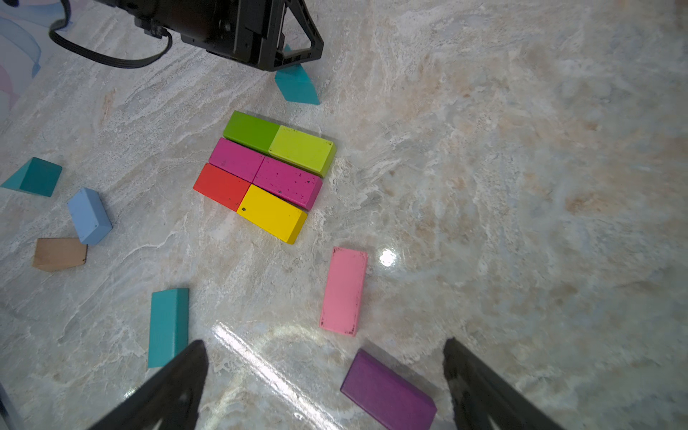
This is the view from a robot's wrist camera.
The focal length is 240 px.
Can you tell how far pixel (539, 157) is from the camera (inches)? about 7.6 inches
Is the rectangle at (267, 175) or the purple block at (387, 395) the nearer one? the purple block
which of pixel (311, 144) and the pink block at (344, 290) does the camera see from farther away pixel (311, 144)
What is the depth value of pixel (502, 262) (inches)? about 7.2 inches
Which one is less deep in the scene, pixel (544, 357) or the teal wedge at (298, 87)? pixel (544, 357)
